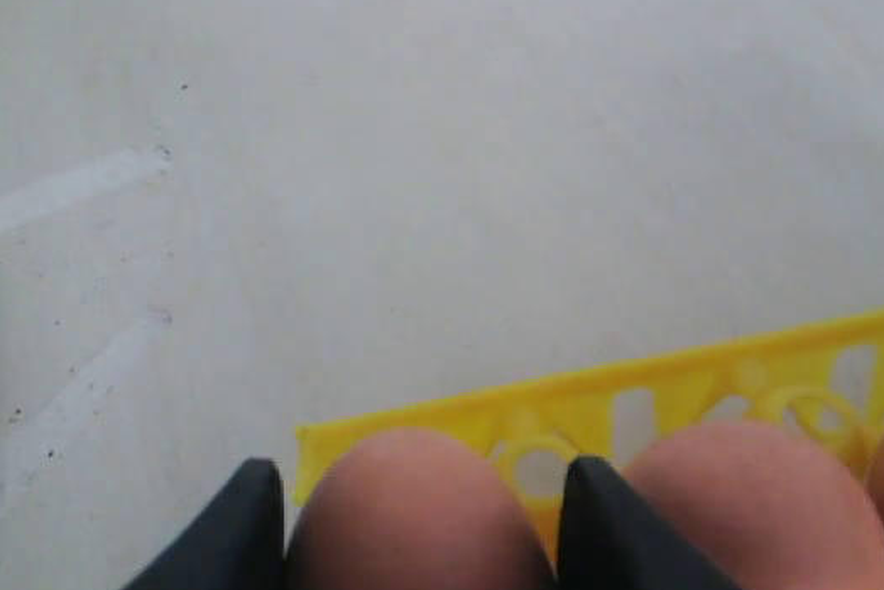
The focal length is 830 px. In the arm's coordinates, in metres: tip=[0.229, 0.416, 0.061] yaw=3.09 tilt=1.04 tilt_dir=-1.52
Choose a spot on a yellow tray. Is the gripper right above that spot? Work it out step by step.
Yellow tray: at (448, 416)
Where the gripper would land: (425, 517)
Offset right in the image ≈ -0.005 m, after correcting for the viewing angle (in raw pixels, the point is right of the landing spot)
Offset up in the image ≈ 0.056 m
Image right, in the arm's axes = (cos(yaw), sin(yaw)) = (cos(3.09), sin(3.09)) = (-0.999, 0.052)
Image up, in the arm's axes = (-sin(yaw), cos(yaw)) = (-0.052, -0.999)
Move = offset right × image right + offset up × image up = -0.005 × (-0.999, 0.052) + 0.056 × (-0.052, -0.999) = (0.002, -0.056) m
Goal = tip + move = (0.229, 0.416) + (0.002, -0.056) = (0.231, 0.360) m
Length of the move = √(0.002² + (-0.056)²) = 0.056 m
Lined up (within 0.02 m)? 0.056 ≥ 0.02, so no
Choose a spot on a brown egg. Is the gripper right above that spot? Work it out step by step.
Brown egg: at (416, 575)
Where the gripper would land: (425, 517)
Offset right in the image ≈ 0.002 m
Offset up in the image ≈ -0.016 m
Image right, in the arm's axes = (cos(yaw), sin(yaw)) = (cos(3.09), sin(3.09)) = (-0.999, 0.052)
Image up, in the arm's axes = (-sin(yaw), cos(yaw)) = (-0.052, -0.999)
Move = offset right × image right + offset up × image up = 0.002 × (-0.999, 0.052) + (-0.016) × (-0.052, -0.999) = (-0.001, 0.016) m
Goal = tip + move = (0.229, 0.416) + (-0.001, 0.016) = (0.228, 0.432) m
Length of the move = √((-0.001)² + 0.016²) = 0.016 m
Lined up (within 0.02 m)? 0.016 < 0.02, so yes
